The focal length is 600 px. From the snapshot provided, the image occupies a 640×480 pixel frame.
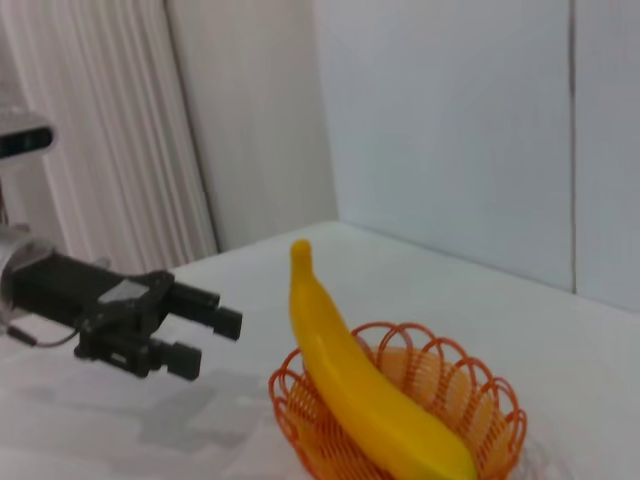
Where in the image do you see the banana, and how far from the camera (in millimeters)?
[359, 389], 353 millimeters

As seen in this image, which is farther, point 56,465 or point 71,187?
point 71,187

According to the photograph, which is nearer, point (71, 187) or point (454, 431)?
point (454, 431)

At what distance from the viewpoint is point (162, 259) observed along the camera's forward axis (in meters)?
1.686

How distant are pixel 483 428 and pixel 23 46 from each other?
1.357 metres

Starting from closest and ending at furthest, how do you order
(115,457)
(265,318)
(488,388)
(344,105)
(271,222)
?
(488,388)
(115,457)
(265,318)
(344,105)
(271,222)

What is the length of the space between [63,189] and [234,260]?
881 mm

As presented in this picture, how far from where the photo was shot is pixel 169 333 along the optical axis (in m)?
0.600

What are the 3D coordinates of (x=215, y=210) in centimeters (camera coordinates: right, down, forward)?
(-30.9, -8.6, 169.4)

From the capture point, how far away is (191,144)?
164.6 cm

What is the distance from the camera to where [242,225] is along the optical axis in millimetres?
1527

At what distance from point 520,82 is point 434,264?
0.702 feet

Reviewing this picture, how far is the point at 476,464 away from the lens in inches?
13.24

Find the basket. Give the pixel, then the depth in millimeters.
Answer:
[481,399], 356 millimeters

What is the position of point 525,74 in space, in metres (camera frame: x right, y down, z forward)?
(0.172, -0.144, 0.526)

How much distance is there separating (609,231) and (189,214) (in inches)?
53.18

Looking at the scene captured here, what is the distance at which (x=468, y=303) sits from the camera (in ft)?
1.826

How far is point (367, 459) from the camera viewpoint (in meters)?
0.358

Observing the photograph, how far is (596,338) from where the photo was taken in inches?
18.31
